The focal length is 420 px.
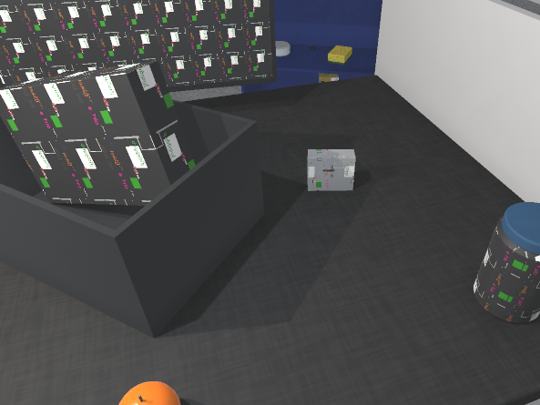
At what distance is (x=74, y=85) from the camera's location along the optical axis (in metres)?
0.570

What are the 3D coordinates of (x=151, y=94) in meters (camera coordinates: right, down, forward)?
(-0.148, -0.137, 0.556)

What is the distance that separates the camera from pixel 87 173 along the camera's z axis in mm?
654

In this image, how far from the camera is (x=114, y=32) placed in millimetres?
791

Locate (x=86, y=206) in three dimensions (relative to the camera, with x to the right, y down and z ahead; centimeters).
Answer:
(-30.0, 0.6, 73.8)

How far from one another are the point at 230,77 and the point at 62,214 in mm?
513

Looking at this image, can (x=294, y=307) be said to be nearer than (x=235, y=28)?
Yes

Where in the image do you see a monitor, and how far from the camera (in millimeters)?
(126, 30), 792 millimeters

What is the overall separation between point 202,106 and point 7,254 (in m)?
0.517

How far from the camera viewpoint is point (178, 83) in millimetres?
866

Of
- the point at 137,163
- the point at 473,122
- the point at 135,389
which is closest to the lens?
the point at 135,389

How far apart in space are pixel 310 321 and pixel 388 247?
0.582ft

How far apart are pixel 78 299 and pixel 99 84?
0.280 m

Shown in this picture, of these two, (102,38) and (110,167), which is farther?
(102,38)

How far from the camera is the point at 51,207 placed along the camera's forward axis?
1.537ft

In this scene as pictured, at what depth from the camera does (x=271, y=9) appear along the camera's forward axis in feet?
2.644

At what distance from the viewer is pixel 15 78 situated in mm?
815

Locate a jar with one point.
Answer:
(524, 260)

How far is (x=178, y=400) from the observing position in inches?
17.10

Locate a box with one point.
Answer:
(331, 169)
